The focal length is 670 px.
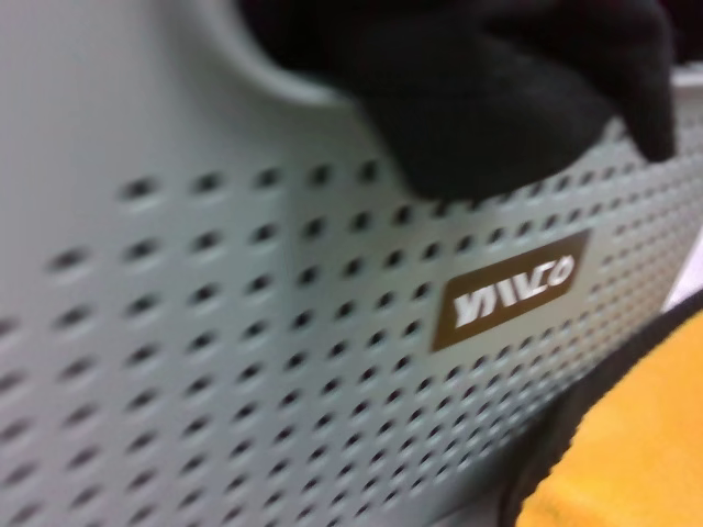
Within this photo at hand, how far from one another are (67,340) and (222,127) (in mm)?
49

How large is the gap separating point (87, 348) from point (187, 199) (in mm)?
35

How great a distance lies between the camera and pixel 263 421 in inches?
6.61

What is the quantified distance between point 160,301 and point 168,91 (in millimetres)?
42

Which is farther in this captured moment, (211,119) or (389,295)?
(389,295)

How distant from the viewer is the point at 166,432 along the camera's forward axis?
0.151 meters

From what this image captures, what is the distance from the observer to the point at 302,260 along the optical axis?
151mm

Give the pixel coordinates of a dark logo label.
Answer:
[511, 290]

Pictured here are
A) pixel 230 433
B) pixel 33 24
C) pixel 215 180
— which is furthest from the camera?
pixel 230 433

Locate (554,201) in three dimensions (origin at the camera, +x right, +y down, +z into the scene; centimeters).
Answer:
(6.2, -1.9, 19.9)

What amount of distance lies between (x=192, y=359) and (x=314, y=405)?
1.74 inches

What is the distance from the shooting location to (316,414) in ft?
0.590

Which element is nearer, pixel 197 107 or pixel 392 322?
pixel 197 107

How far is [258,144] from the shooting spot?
0.427 feet

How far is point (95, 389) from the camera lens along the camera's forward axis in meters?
0.134

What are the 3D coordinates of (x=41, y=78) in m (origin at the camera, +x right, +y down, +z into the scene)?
(-0.047, -0.029, 0.104)

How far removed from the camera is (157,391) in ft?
0.471

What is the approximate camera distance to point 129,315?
0.131 m
